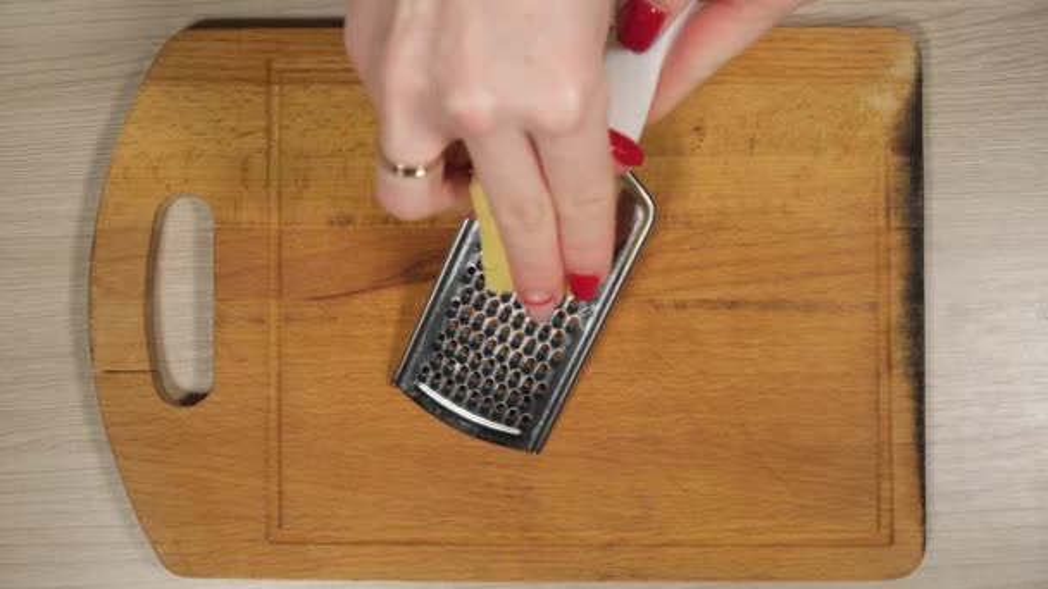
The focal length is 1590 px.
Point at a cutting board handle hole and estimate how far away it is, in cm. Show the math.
Position in the image: (181, 300)
Edge pixels: (181, 405), (183, 195)
Size in pixels = √((183 − 181)² + (405 − 195)²) = 210 px
Real size ≈ 8.3 cm
Distance = focal length × real size / size in pixels = 1590 × 8.3 / 210 = 62.8 cm
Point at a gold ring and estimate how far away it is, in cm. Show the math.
Position in the image: (409, 167)
Edge pixels: (383, 166), (442, 164)
Size in pixels = √((442 − 383)² + (166 − 164)²) = 59 px
Real size ≈ 1.7 cm
Distance = focal length × real size / size in pixels = 1590 × 1.7 / 59 = 45.8 cm
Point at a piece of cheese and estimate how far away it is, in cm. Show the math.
Position in the image: (490, 243)
Edge pixels: (474, 179), (502, 291)
Size in pixels = √((502 − 474)² + (291 − 179)²) = 115 px
Real size ≈ 3.7 cm
Distance = focal length × real size / size in pixels = 1590 × 3.7 / 115 = 51.2 cm
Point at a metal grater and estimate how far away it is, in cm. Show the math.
Position in the image: (504, 343)
Edge pixels: (431, 412), (652, 209)
Size in pixels = √((652 − 431)² + (412 − 209)²) = 300 px
Real size ≈ 11.2 cm
Distance = focal length × real size / size in pixels = 1590 × 11.2 / 300 = 59.4 cm
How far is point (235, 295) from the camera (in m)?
0.61
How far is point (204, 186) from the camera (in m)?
0.61
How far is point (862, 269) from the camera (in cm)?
60.1
